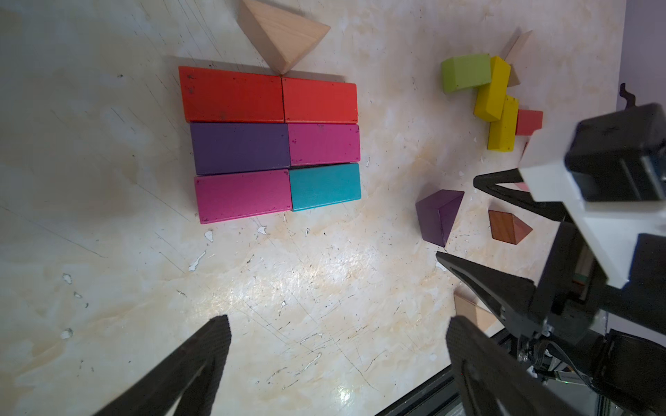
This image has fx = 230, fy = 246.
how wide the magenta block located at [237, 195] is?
about 1.1 in
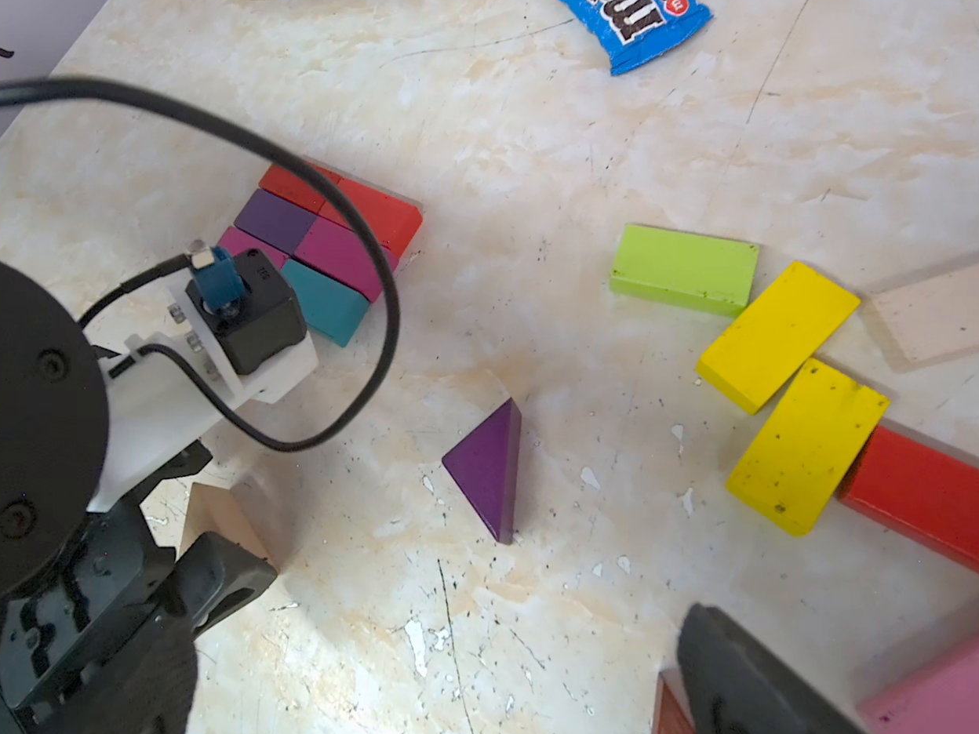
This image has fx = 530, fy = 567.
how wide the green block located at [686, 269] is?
about 1.3 in
